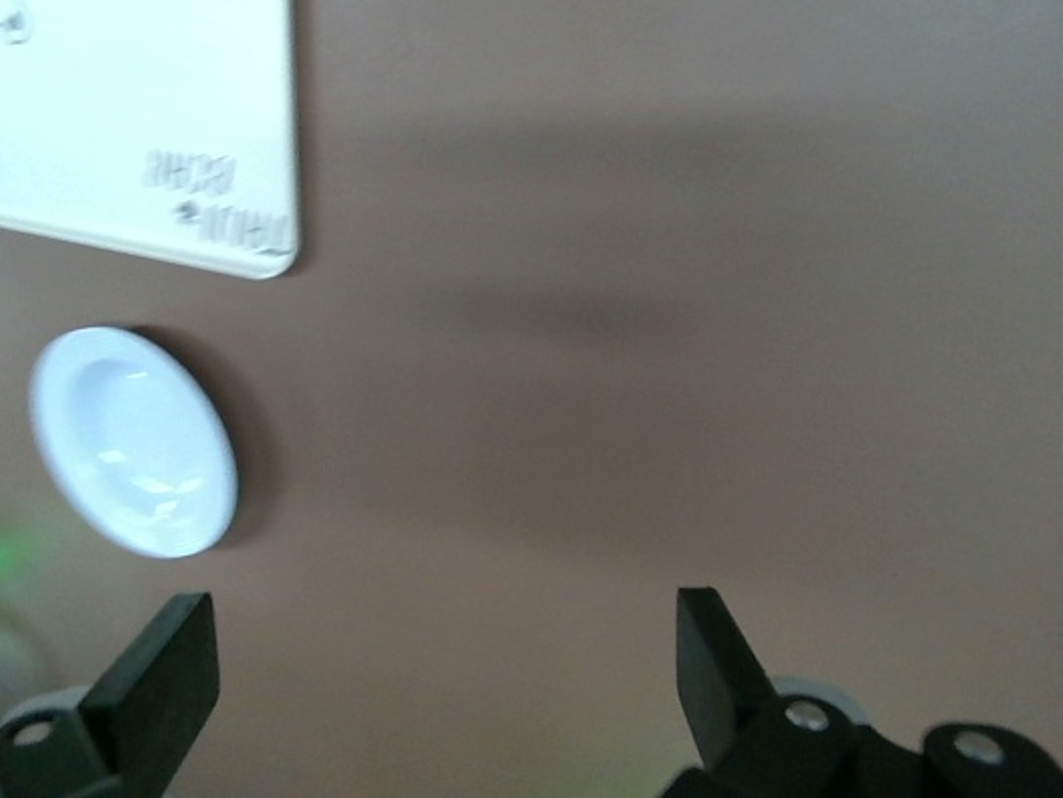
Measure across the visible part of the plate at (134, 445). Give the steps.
Real size ≈ 21.9 cm
Edges: (72, 332), (194, 553)
Size in the image = √((194 - 72)² + (553 - 332)²) = 252 px
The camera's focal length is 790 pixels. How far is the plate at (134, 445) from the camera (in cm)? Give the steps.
Depth = focal length × real size / size in the image = 790 × 21.9 / 252 = 68.7 cm
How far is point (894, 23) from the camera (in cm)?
39.1
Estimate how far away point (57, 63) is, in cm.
61.4
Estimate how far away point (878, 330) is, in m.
0.44
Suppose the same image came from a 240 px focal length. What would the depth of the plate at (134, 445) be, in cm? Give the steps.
Depth = focal length × real size / size in the image = 240 × 21.9 / 252 = 20.9 cm
